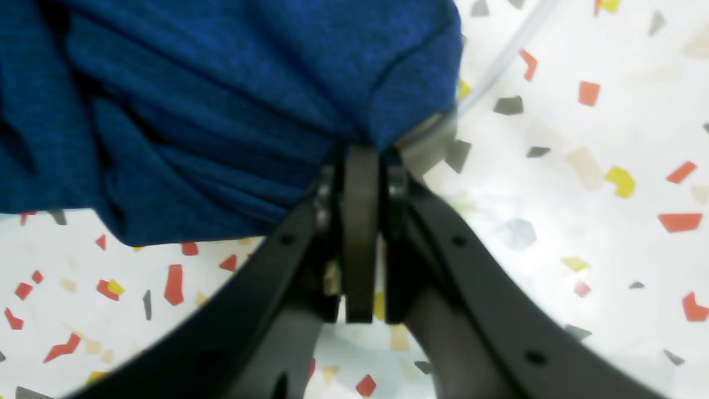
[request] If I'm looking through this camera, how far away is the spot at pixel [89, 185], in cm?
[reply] about 14.7 cm
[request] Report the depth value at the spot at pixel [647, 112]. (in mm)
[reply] about 137 mm
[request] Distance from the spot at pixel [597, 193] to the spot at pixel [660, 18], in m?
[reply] about 0.061 m
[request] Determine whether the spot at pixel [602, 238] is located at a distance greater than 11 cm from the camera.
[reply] yes
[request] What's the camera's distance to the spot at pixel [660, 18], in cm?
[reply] about 13.0 cm
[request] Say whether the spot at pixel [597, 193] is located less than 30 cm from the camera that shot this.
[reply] yes
